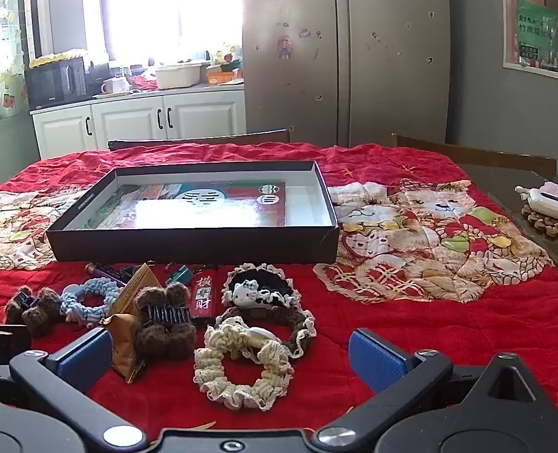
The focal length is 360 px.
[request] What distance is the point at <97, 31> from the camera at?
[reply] 198.0 cm.
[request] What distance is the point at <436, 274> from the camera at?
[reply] 34.9 cm.
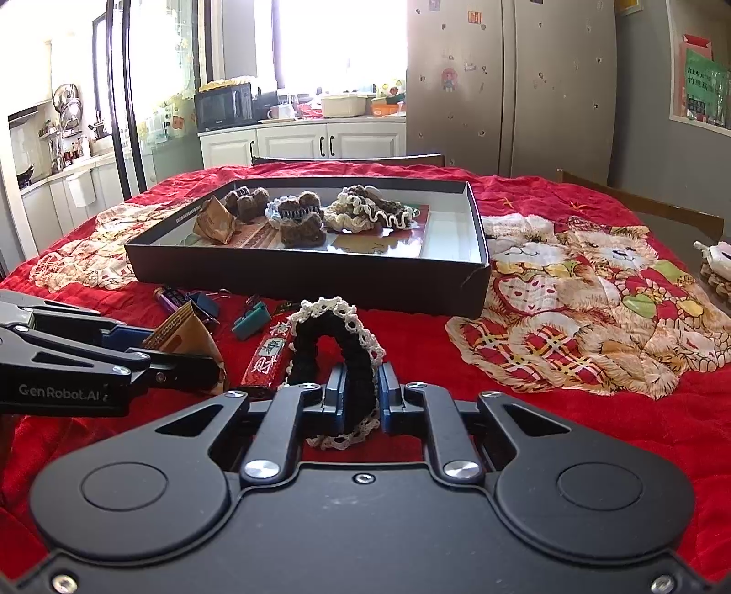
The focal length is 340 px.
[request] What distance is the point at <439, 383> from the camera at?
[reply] 17.8 cm.
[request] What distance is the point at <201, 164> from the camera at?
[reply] 208.5 cm.
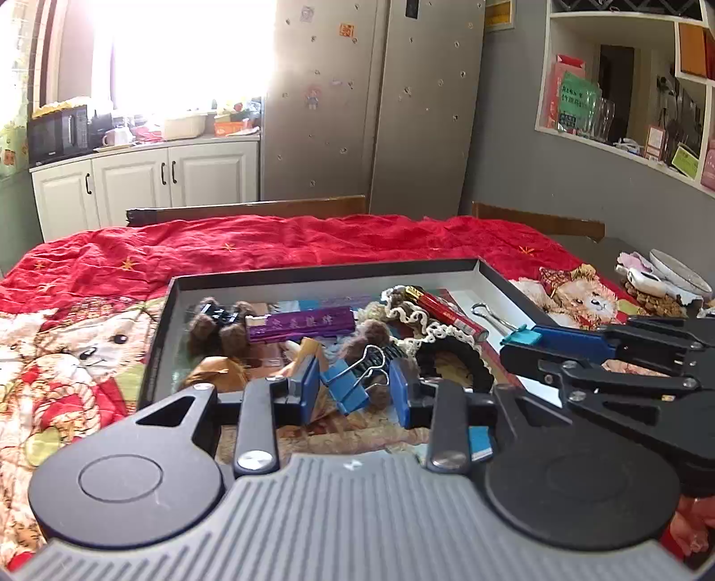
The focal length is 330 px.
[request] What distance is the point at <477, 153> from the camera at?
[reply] 142.1 cm.
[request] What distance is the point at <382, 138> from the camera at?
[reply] 126.5 cm.
